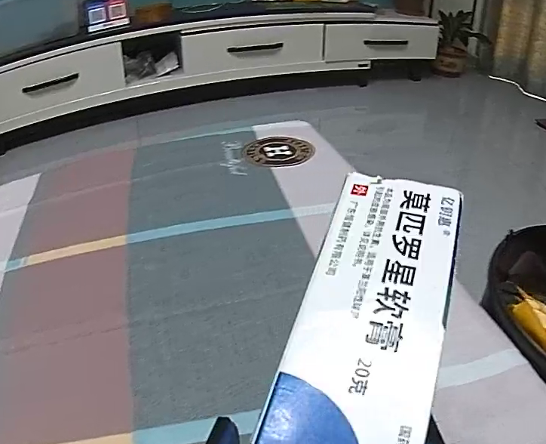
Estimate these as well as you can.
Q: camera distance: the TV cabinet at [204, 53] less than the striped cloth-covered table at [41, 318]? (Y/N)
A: N
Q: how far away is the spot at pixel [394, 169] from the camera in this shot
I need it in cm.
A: 140.7 cm
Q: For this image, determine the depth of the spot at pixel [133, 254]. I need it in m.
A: 0.390 m
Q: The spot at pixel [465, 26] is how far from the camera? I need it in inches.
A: 90.4 in
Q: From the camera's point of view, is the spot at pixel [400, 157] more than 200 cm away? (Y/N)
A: N
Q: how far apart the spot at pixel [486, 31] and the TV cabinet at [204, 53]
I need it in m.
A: 1.661 m
